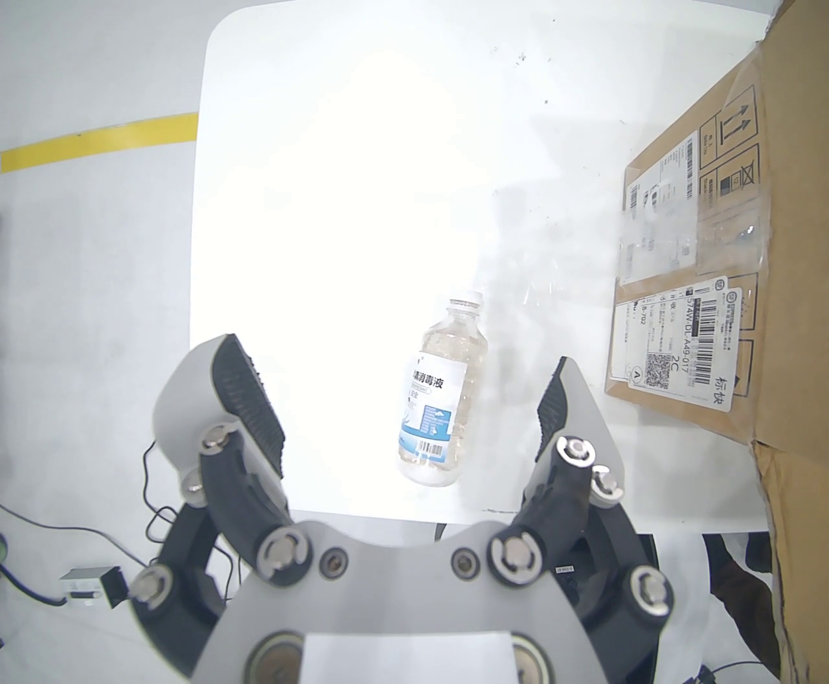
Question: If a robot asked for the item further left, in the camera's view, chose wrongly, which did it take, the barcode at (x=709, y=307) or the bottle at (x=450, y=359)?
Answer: the barcode

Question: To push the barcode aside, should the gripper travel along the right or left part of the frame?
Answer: right

